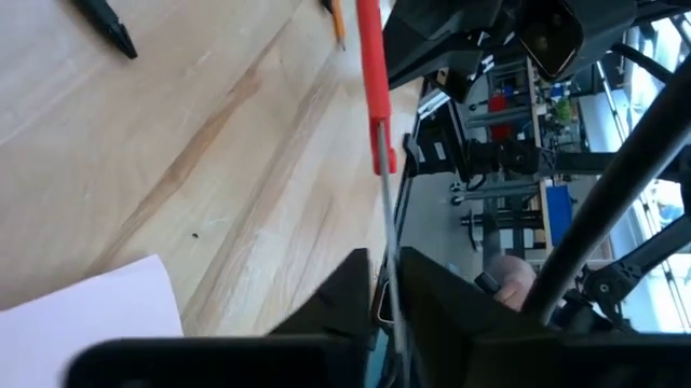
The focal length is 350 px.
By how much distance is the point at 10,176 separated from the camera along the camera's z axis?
0.116m

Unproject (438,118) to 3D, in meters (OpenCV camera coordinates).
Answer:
(0.170, -0.150, 0.656)

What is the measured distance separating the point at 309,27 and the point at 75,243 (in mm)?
232

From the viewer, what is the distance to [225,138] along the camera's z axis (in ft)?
0.652

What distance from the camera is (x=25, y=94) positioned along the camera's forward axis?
122 mm

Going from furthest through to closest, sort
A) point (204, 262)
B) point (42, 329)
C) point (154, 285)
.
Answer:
point (204, 262) > point (154, 285) > point (42, 329)

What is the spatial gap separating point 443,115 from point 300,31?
0.435 meters

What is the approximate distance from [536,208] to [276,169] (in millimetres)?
4157

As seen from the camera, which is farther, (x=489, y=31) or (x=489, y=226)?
(x=489, y=226)

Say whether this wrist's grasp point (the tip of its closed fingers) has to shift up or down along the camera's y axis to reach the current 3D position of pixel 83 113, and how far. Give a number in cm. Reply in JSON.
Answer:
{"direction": "up", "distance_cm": 5.2}

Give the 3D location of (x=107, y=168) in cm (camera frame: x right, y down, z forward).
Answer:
(-10.0, -1.2, 14.3)

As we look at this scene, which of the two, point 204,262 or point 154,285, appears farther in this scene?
point 204,262

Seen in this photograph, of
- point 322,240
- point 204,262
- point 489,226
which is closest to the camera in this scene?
point 204,262

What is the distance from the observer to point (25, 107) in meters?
0.121

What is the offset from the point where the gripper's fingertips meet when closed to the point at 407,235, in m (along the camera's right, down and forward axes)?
(0.472, 0.290, 2.742)

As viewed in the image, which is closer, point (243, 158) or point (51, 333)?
point (51, 333)

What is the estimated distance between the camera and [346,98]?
33.2cm

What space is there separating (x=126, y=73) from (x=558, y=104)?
5.135 meters

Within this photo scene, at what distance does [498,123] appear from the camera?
171.24 inches

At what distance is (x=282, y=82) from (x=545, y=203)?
3.918 metres

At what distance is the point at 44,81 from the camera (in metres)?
0.127

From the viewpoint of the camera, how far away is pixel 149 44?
16.3 centimetres

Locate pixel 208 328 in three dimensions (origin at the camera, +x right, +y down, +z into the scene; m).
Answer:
(-0.072, 0.067, 0.179)

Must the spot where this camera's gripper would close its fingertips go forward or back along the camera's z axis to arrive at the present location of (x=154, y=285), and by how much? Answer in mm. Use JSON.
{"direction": "forward", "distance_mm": 40}

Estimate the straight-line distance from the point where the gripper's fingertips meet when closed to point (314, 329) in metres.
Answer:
0.053

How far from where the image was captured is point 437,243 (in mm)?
3561
